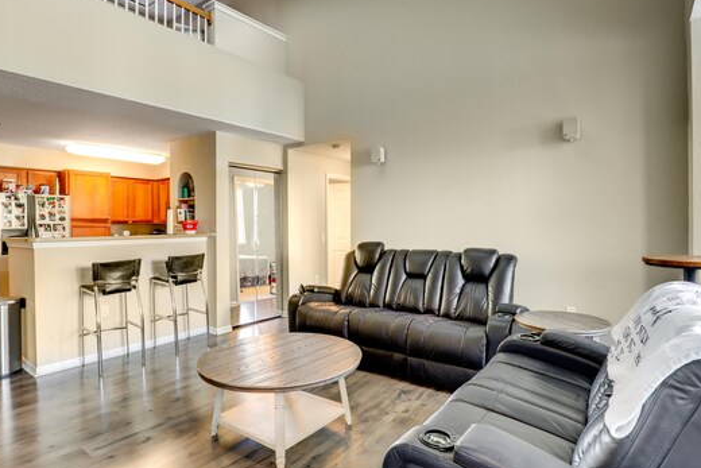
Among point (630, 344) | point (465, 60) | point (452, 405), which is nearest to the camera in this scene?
point (630, 344)

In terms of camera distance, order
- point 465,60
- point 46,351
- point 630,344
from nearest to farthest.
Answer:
point 630,344 < point 46,351 < point 465,60

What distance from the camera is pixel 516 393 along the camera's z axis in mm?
1898

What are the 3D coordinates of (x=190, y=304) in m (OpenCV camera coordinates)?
(-1.96, 0.86, 4.86)

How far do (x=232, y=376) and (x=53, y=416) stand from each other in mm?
1628

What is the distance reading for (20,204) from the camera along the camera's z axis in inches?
210

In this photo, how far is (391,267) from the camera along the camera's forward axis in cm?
409

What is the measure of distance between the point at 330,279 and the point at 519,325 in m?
4.35

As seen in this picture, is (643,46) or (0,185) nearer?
(643,46)

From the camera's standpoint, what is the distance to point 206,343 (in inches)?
178

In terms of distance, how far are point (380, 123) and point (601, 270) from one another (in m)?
2.84

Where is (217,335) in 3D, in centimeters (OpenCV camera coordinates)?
(-163, 124, 487)

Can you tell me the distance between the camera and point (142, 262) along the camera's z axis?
14.3ft

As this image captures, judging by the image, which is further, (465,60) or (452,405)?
(465,60)

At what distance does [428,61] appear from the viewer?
14.7ft

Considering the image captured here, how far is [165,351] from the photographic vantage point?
4.25 m

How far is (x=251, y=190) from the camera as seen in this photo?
5.45 meters

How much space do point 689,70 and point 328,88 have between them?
12.2 feet

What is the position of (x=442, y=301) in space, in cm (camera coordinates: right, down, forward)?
(86, 62, 369)

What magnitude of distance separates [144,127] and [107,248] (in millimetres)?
1494

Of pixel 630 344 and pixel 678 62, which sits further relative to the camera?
pixel 678 62

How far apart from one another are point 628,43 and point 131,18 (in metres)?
4.49

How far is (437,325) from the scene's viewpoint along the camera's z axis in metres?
3.27
